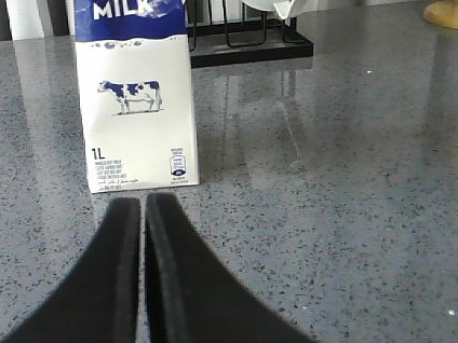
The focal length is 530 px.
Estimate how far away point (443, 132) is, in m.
0.396
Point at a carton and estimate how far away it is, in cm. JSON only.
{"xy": [133, 36], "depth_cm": 30.7}
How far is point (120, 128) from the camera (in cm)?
33.3
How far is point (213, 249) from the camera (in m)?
0.295
